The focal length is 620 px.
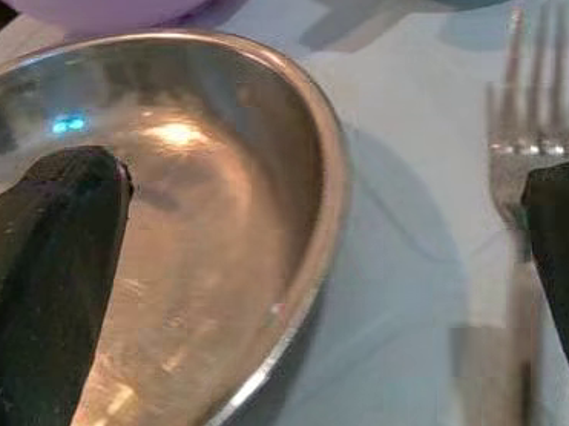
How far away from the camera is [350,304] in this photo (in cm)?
14.7

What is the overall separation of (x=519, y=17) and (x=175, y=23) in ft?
0.45

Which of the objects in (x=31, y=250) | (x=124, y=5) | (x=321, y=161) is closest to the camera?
(x=31, y=250)

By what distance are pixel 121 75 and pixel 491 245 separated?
0.408 feet

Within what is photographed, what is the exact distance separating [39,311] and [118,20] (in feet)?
0.64

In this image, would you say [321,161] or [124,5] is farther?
[124,5]

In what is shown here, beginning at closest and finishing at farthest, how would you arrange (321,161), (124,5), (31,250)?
1. (31,250)
2. (321,161)
3. (124,5)

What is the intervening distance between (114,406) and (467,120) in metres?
0.12

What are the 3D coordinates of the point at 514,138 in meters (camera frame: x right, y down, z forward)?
(0.062, -0.020, 0.168)

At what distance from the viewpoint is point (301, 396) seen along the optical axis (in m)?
0.14

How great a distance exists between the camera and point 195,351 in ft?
0.48

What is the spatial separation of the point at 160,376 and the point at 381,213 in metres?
0.07

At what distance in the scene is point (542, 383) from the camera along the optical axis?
12.5 centimetres

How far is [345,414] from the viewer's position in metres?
0.13

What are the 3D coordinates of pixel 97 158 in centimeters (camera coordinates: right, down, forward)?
(-2.7, -0.8, 9.1)

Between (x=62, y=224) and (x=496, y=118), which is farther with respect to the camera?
(x=496, y=118)

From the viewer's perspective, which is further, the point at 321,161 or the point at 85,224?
the point at 321,161

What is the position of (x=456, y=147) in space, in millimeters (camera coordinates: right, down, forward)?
(48, -18, 173)

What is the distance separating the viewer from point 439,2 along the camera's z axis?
0.746 ft

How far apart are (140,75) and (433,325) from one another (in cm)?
11.9

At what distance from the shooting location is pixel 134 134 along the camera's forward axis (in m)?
0.20

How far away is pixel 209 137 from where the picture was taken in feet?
0.61

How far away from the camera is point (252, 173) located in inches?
6.79
